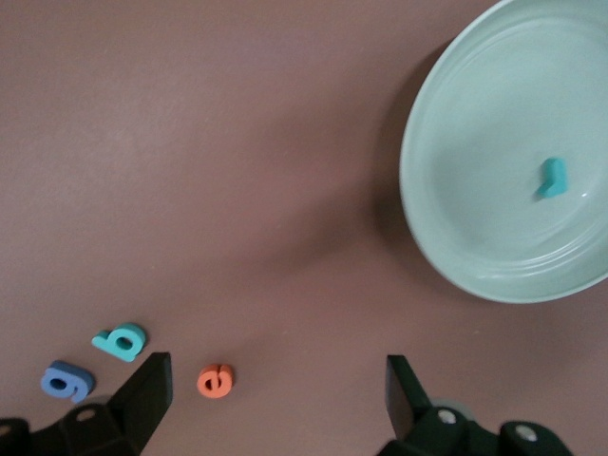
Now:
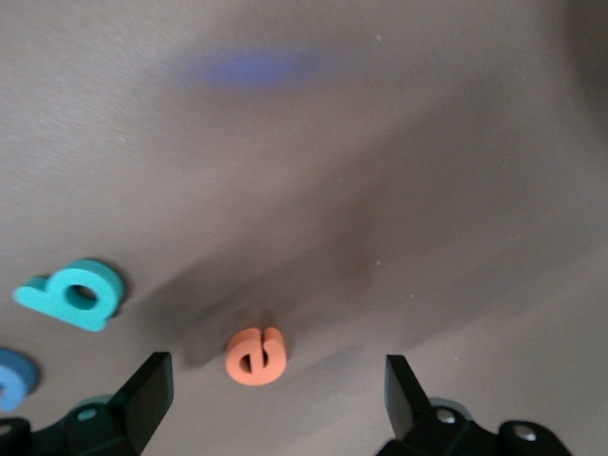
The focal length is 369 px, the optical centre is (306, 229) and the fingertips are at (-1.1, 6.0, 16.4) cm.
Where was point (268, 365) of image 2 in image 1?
[221, 386]
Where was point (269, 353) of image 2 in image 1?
[222, 379]
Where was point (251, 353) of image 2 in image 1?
[211, 379]
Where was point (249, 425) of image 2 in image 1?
[209, 422]
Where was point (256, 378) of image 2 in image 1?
[213, 393]
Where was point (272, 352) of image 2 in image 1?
[223, 378]
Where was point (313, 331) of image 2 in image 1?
[248, 368]
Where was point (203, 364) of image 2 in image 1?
[184, 384]
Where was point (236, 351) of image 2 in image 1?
[203, 377]
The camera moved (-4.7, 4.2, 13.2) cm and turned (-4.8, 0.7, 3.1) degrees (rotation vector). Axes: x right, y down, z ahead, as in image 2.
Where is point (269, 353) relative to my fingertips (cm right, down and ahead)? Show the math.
In image 1: (222, 379)
Lens distortion: small
Without the rotation = (222, 379) rotated by (4.8, -0.7, -3.1) degrees = (227, 349)
Parallax in x = 227 - 269 = -42 px
Pixels from centre = 227 - 306 = -79 px
Depth = (focal length · move right - pixels from centre · move ahead) / parallax = (369 · (-4.7) - (-79) · 13.2) / (-42) = (-1734.3 - (-1042.8)) / (-42) = -691.5 / (-42) = 16.5 cm
Right of the camera = (x - centre x) · depth / focal length = (269 - 306) · 16.5 / 369 = -1.7 cm
Down from the camera = (y - centre y) · depth / focal length = (353 - 229) · 16.5 / 369 = 5.5 cm
Offset = (right, down, depth) - fingertips = (-1.7, 5.5, 16.5) - (-1.1, 6.0, 16.4) = (-0.6, -0.5, 0.1) cm
Would closing now pinch that exact spot? yes
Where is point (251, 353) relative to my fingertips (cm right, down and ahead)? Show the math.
In image 1: (211, 379)
Lens distortion: small
Without the rotation = (211, 379) rotated by (4.8, -0.7, -3.1) degrees = (216, 349)
Parallax in x = 216 - 251 = -35 px
Pixels from centre = 216 - 306 = -90 px
Depth = (focal length · move right - pixels from centre · move ahead) / parallax = (369 · (-4.7) - (-90) · 13.2) / (-35) = (-1734.3 - (-1188)) / (-35) = -546.3 / (-35) = 15.6 cm
Right of the camera = (x - centre x) · depth / focal length = (251 - 306) · 15.6 / 369 = -2.3 cm
Down from the camera = (y - centre y) · depth / focal length = (353 - 229) · 15.6 / 369 = 5.2 cm
Offset = (right, down, depth) - fingertips = (-2.3, 5.2, 15.6) - (-1.1, 6.0, 16.4) = (-1.2, -0.8, -0.8) cm
Would closing now pinch that exact spot? yes
